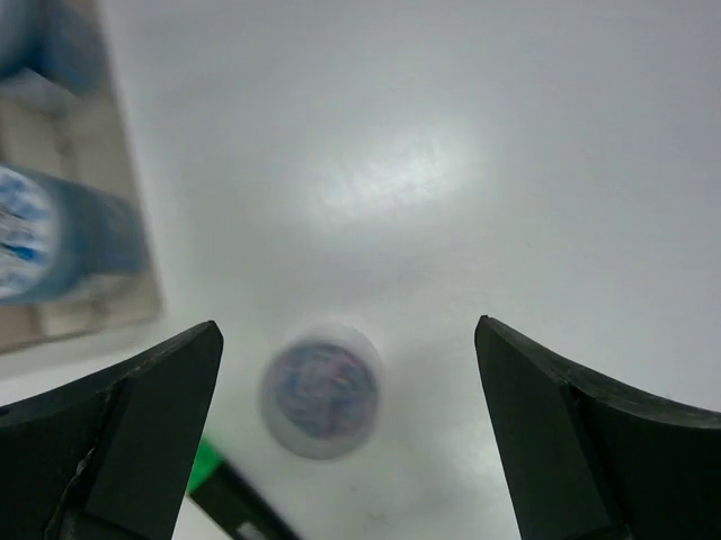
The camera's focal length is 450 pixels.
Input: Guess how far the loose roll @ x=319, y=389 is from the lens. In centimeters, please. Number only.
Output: 26.7
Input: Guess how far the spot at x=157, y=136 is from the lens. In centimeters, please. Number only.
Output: 27.6
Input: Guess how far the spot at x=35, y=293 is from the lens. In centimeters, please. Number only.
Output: 20.4
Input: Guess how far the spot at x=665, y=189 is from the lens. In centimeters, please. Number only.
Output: 25.8
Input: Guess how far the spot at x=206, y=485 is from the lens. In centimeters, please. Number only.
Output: 25.6
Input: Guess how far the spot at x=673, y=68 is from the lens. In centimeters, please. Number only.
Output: 26.0
